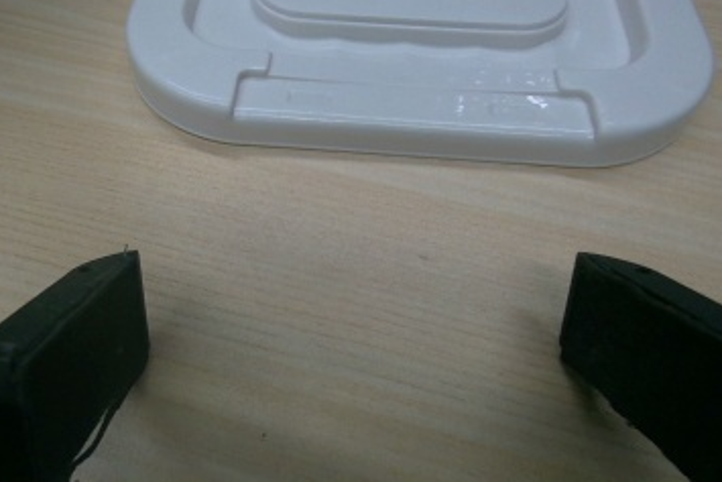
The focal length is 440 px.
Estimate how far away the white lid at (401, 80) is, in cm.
12.0
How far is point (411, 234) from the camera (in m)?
0.11
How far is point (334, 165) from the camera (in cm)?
12.1
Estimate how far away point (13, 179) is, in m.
0.12
